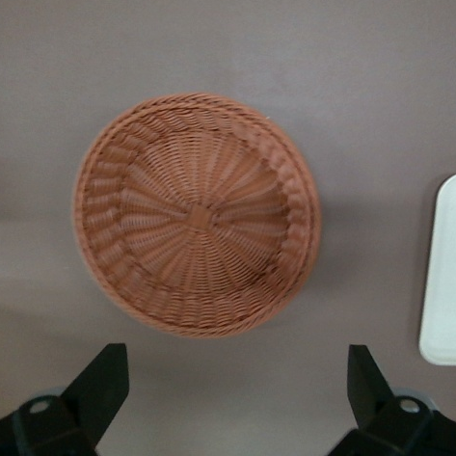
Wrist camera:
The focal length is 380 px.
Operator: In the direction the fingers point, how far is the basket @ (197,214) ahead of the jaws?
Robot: Close to 32.4 cm.
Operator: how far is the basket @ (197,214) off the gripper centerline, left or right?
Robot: 7.8 cm to the left, roughly.
